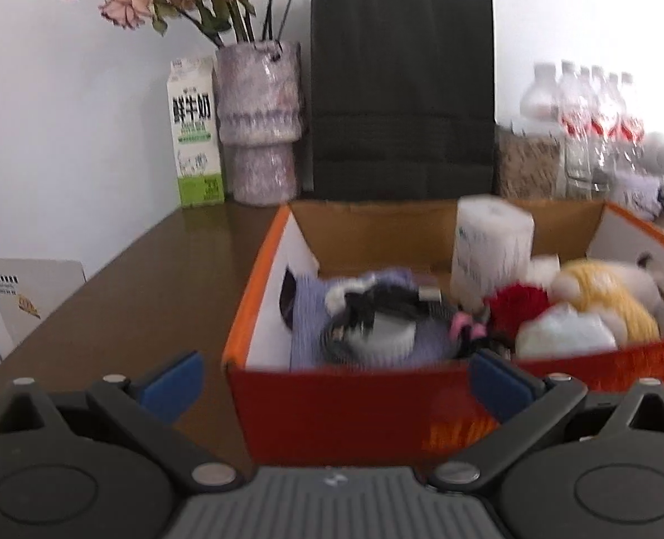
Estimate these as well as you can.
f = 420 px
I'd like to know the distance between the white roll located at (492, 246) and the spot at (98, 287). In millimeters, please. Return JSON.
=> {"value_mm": 383}
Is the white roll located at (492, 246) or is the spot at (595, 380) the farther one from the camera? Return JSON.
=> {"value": "white roll located at (492, 246)"}
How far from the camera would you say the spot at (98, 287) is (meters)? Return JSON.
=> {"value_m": 0.396}
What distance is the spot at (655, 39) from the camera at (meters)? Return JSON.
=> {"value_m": 0.496}
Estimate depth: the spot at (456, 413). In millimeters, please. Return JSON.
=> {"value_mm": 174}
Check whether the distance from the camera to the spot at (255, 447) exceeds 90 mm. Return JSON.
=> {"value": true}
